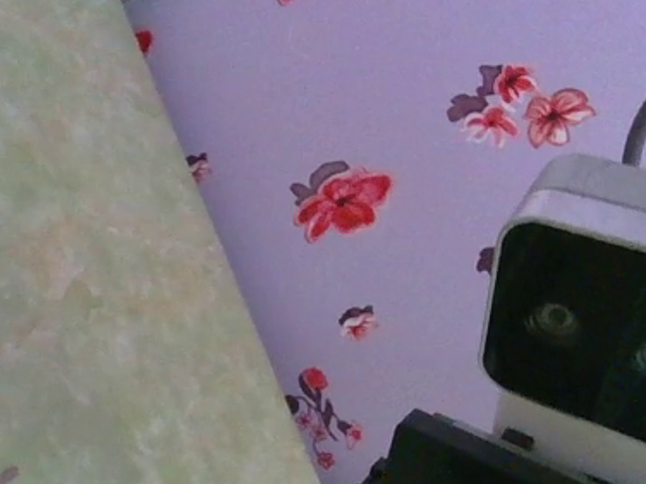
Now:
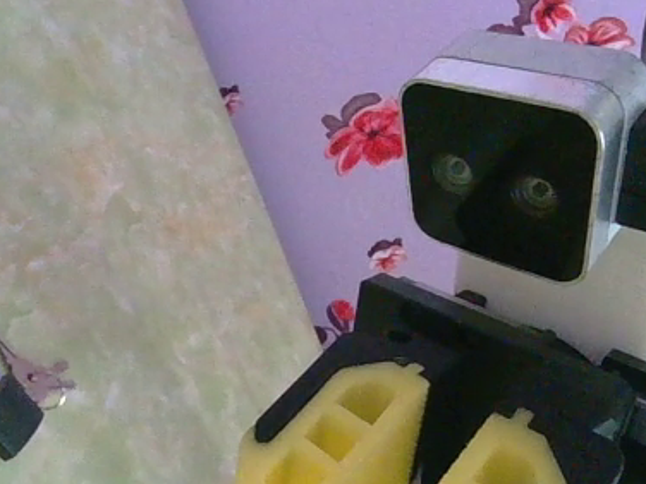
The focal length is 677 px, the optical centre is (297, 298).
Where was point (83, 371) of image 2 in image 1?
[34, 476]
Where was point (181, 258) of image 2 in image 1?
[144, 340]
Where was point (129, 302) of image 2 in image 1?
[87, 394]
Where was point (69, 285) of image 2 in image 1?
[21, 383]
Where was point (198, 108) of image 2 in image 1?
[164, 181]
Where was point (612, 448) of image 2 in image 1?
moved
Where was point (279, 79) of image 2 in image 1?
[247, 148]
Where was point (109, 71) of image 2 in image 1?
[70, 150]
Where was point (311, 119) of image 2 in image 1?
[280, 186]
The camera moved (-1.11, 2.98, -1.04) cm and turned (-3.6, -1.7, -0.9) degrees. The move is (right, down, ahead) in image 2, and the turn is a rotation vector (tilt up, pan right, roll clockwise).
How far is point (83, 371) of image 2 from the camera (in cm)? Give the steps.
In image 1: (34, 476)
Lens distortion: small
Corrected for the turn = (34, 476) rotated by (3.6, 1.7, 0.9) degrees = (58, 426)
Disparity in y = 426 - 371 = 55 px
Pixels from centre = 426 - 298 = 128 px
Depth = (focal length * move down - pixels from centre * move ahead) / disparity = (677 * 2.98 - 128 * (-1.04)) / 55 = (2017.46 - (-133.12)) / 55 = 2150.58 / 55 = 39.1 cm
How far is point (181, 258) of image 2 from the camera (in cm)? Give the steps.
In image 1: (144, 340)
Lens distortion: small
Corrected for the turn = (144, 340) rotated by (3.6, 1.7, 0.9) degrees = (165, 295)
Disparity in y = 295 - 258 = 37 px
Pixels from centre = 295 - 298 = -3 px
Depth = (focal length * move down - pixels from centre * move ahead) / disparity = (677 * 2.98 - (-3) * (-1.04)) / 37 = (2017.46 - 3.12) / 37 = 2014.34 / 37 = 54.4 cm
